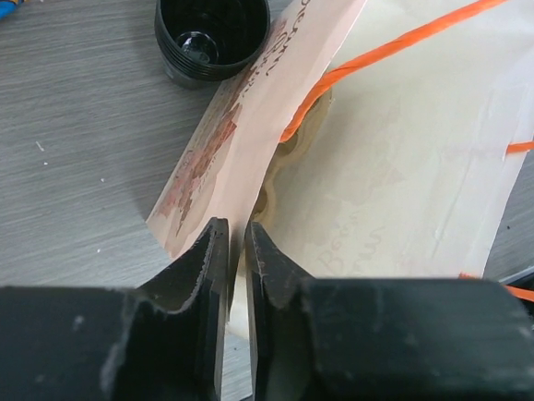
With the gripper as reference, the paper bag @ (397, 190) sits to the right.
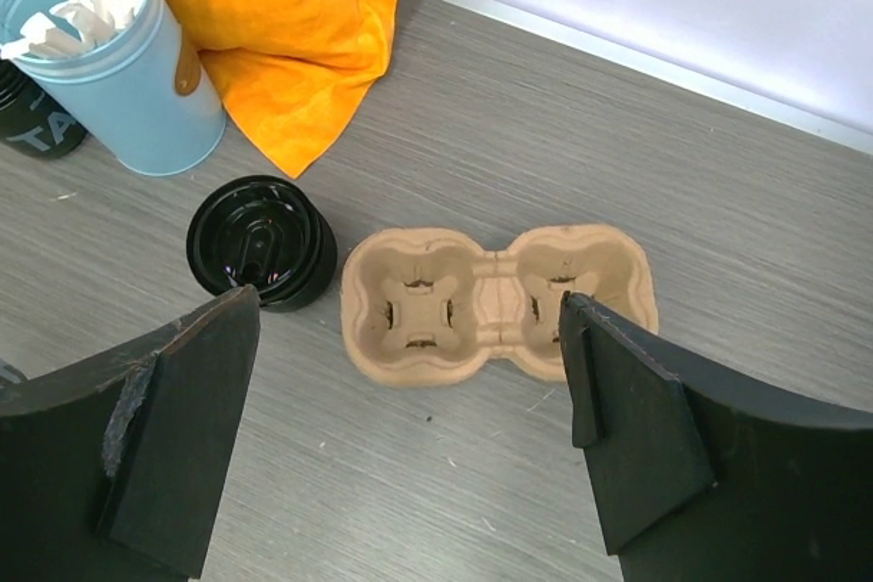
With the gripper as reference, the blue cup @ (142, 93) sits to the left.
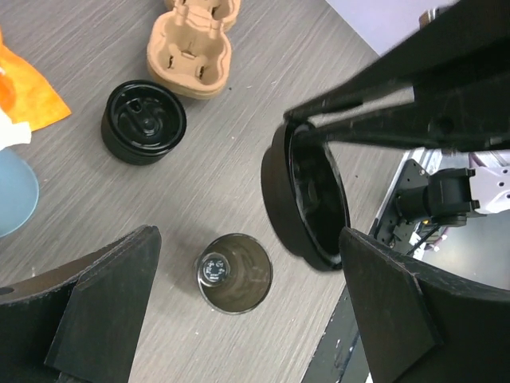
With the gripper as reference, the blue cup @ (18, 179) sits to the left.
